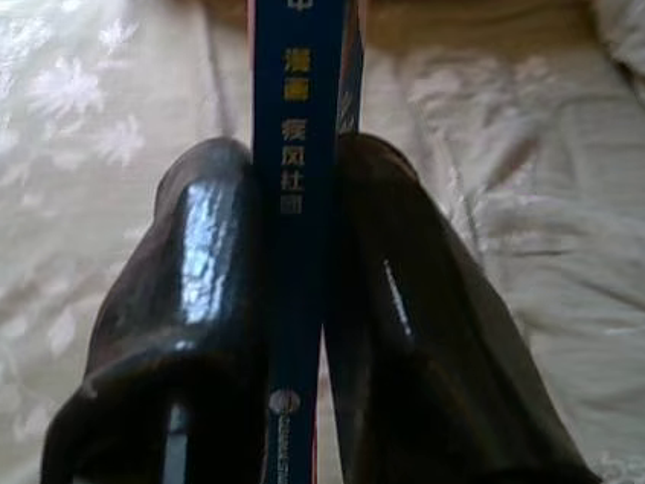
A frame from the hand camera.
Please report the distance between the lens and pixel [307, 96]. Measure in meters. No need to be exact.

0.07 m

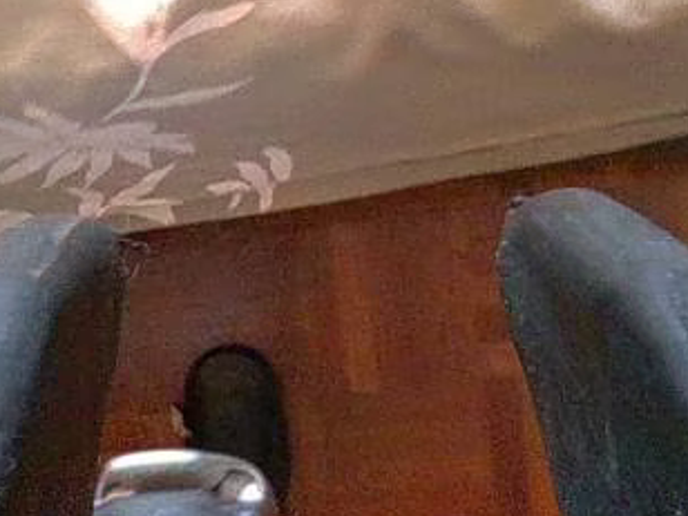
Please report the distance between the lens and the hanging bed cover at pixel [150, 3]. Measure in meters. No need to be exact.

0.25 m

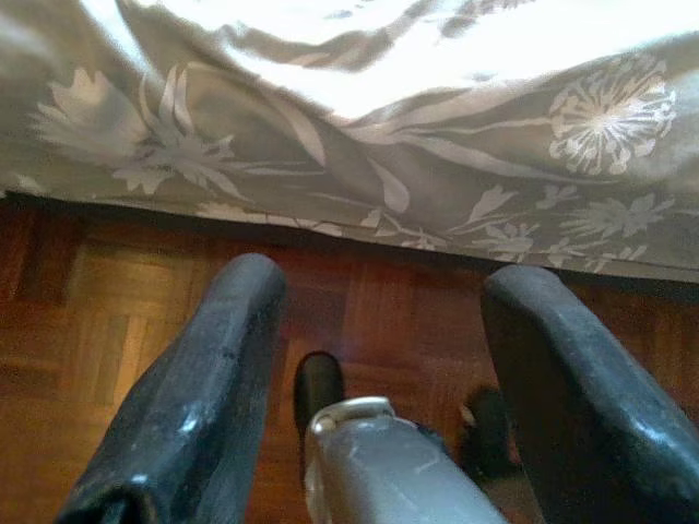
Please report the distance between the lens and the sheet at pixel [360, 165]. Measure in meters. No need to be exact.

0.31 m

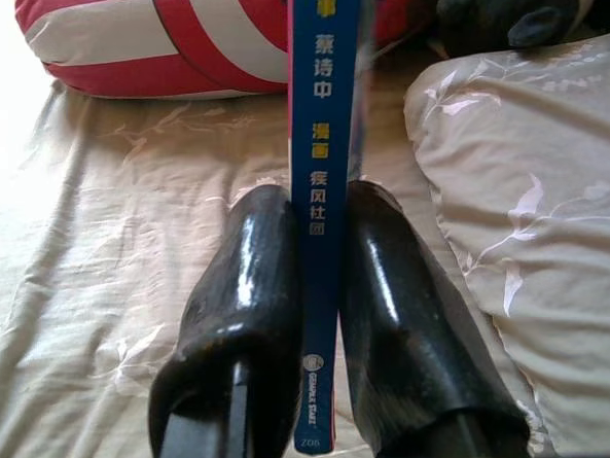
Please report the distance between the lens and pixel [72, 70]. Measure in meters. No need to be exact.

0.61 m

